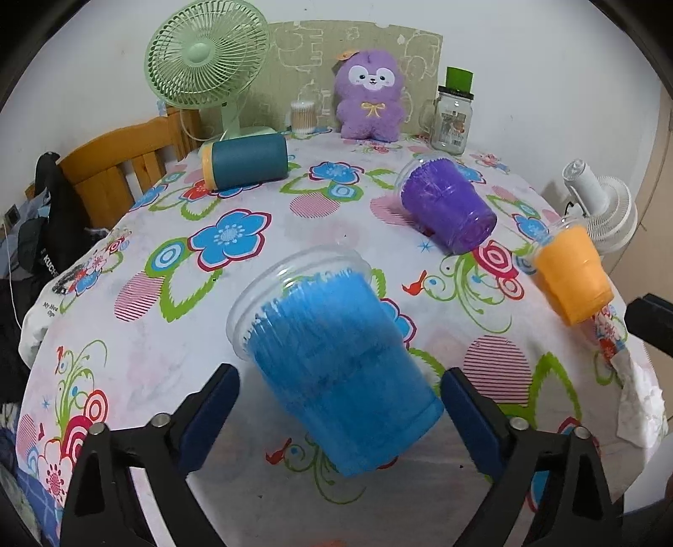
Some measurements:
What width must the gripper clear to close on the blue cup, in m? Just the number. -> 0.056
